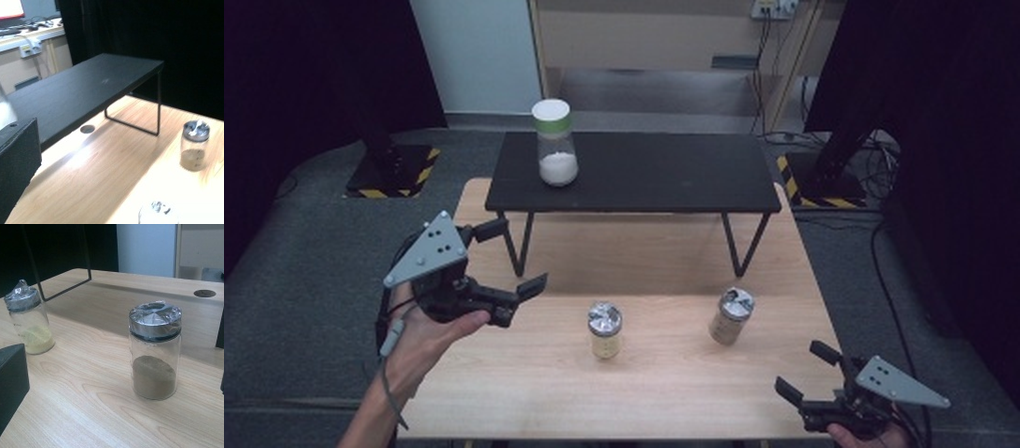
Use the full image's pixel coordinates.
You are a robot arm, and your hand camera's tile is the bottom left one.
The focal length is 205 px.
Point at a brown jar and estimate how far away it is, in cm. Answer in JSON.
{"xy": [153, 351], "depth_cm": 22.6}
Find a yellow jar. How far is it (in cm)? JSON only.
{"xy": [27, 320], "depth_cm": 35.4}
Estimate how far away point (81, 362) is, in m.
0.370
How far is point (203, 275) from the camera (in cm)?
223.9
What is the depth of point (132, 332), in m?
0.234
